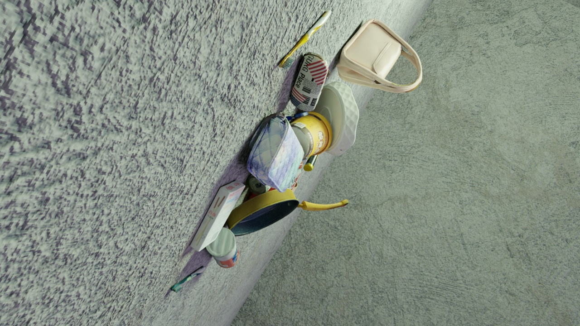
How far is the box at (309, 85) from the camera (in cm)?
90.4
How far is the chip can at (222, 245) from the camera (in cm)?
106.8
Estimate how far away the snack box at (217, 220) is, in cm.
90.9
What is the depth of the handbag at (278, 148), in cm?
92.7
